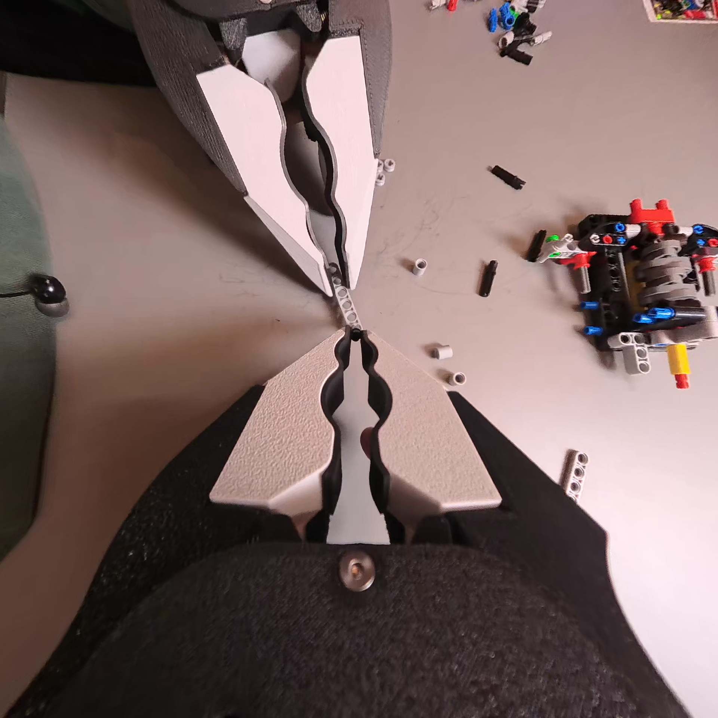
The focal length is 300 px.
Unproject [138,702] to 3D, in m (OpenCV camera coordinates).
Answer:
(-0.027, 0.043, 0.037)

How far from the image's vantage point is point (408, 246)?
0.637 feet

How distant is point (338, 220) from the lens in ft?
0.50

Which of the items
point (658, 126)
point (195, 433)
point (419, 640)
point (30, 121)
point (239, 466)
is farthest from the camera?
point (658, 126)

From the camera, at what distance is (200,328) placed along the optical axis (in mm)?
176

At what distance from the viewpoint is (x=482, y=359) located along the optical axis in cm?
18.0

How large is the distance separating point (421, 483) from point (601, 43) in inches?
14.80

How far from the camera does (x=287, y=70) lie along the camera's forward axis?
132mm

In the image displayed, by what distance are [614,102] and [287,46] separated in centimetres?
25.5

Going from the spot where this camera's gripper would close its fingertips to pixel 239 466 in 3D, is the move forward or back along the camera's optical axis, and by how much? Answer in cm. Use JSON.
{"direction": "back", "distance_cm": 8.2}

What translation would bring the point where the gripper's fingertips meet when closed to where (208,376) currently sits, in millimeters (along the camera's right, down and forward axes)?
(-85, 24, 17)

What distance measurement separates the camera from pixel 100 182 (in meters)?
0.19

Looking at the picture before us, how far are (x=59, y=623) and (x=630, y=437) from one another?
12.16 inches

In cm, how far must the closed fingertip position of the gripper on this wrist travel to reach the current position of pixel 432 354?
5.3

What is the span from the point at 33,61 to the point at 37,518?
28.7 cm

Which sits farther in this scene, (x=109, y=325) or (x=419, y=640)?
(x=109, y=325)

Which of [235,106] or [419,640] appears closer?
[419,640]

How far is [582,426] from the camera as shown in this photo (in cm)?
17.4

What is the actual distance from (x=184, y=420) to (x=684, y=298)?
0.28 meters

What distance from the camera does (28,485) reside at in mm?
147

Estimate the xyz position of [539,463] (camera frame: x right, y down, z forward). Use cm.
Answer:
(10.1, 5.9, 16.8)

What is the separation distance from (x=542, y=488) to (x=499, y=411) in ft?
0.38

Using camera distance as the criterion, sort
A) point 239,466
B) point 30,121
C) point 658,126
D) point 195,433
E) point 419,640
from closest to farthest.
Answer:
1. point 419,640
2. point 239,466
3. point 195,433
4. point 30,121
5. point 658,126

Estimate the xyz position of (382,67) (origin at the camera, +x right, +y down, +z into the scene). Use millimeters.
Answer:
(10, -119, 123)

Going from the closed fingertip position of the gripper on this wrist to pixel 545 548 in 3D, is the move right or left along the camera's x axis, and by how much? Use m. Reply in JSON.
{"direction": "right", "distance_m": 0.035}

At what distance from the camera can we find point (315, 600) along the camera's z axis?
0.152 feet
